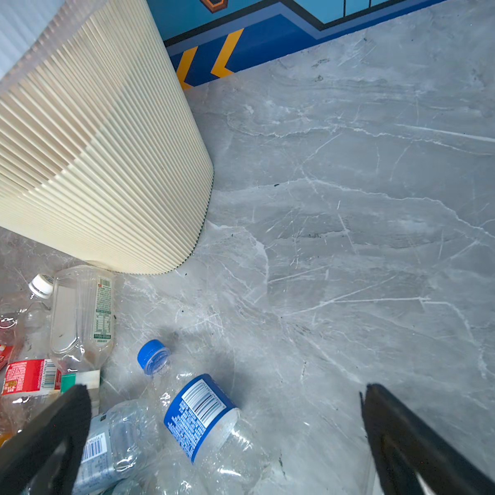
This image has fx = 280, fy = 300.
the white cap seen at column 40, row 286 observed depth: 38.8 cm.
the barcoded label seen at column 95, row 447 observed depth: 25.4 cm.
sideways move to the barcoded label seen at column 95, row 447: 11.6 cm left.
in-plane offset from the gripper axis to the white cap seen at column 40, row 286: 25.4 cm left; 14.0 cm down.
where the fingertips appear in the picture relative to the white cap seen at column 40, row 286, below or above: Below.
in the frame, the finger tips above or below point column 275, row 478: Above.
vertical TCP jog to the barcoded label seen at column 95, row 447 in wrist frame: 18.5 cm down.
